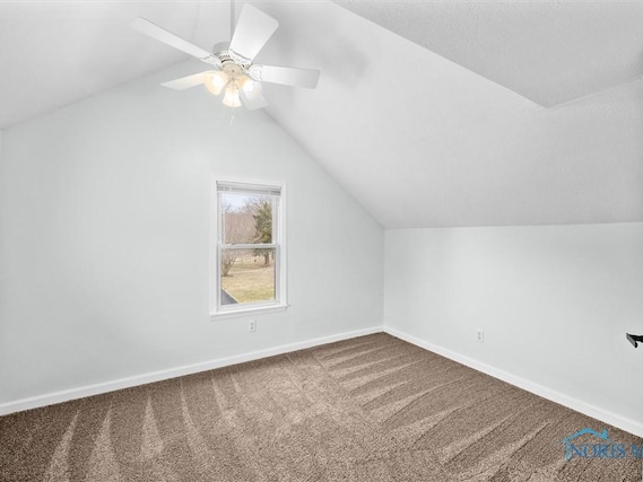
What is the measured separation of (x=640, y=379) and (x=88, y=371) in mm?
4187

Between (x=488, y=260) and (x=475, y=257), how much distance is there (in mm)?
141

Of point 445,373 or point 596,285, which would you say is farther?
point 445,373

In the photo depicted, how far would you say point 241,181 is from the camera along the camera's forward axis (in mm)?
3132

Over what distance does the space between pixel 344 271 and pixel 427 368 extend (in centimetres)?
147

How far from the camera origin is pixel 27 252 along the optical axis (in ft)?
7.48

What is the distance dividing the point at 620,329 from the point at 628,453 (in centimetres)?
77

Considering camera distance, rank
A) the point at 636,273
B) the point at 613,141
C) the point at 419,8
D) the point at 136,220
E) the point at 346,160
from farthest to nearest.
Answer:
the point at 346,160, the point at 136,220, the point at 636,273, the point at 613,141, the point at 419,8

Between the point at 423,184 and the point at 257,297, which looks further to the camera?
the point at 257,297

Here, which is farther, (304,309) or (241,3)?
(304,309)

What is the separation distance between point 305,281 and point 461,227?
6.11 ft

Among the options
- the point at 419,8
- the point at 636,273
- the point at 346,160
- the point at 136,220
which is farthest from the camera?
the point at 346,160

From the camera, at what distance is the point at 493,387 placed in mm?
2606

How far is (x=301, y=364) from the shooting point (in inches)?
123

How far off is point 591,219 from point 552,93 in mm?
1276

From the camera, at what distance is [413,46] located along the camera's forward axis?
1.72 metres

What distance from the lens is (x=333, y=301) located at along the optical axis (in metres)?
3.76

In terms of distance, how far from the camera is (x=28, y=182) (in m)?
2.28

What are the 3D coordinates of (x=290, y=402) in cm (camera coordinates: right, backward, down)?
(-25, -242, 133)

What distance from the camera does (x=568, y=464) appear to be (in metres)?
1.73

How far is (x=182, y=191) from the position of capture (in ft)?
9.34

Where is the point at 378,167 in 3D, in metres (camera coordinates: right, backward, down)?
(0.58, -3.00, -0.75)

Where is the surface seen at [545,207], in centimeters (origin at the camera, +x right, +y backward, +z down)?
(176, -230, -27)
